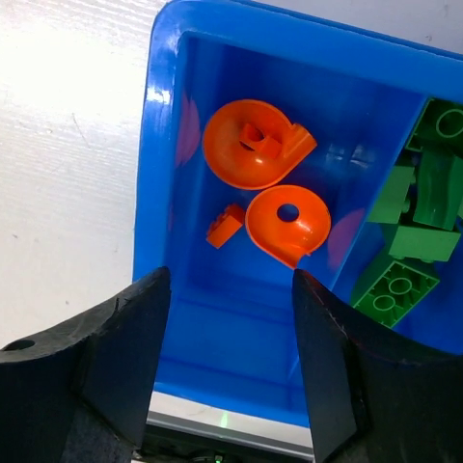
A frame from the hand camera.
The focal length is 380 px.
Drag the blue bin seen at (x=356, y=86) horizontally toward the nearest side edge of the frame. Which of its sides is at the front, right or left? right
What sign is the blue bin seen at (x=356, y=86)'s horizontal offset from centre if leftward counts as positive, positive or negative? negative
